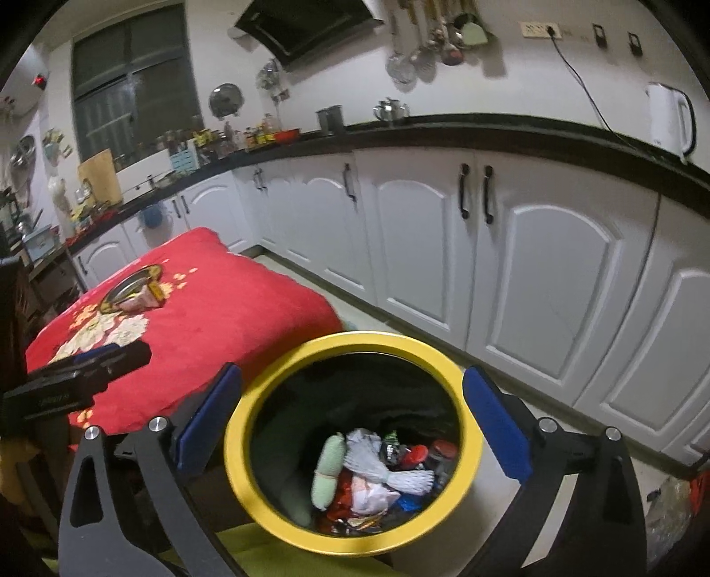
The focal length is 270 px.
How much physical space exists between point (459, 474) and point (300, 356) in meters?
0.237

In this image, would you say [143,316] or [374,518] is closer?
[374,518]

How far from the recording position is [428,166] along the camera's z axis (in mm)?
574

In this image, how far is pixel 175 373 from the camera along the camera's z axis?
0.263 m

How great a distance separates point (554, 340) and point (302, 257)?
1188 mm

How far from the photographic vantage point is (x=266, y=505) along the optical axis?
186 mm

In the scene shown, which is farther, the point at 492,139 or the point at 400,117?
the point at 400,117

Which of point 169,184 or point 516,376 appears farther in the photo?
point 169,184

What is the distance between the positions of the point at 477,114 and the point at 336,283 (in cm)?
96.5

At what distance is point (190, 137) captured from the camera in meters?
1.679

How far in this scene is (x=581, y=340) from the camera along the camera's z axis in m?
0.446

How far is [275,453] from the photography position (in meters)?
0.309

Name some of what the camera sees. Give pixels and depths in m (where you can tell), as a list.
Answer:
- clear bag [669, 501]
- yellow-rimmed trash bin [355, 341]: 0.348 m
- white kettle [669, 118]
- red flowered cloth [213, 306]: 0.367 m
- crumpled pinkish wrapper [141, 301]: 0.389 m

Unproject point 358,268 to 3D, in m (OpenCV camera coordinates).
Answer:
(0.020, -0.087, 1.033)

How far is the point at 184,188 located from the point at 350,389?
1673 mm

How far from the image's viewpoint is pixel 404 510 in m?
0.331

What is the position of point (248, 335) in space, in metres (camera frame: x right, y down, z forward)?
(-0.127, 0.053, 0.311)

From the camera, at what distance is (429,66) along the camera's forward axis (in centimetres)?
84.1
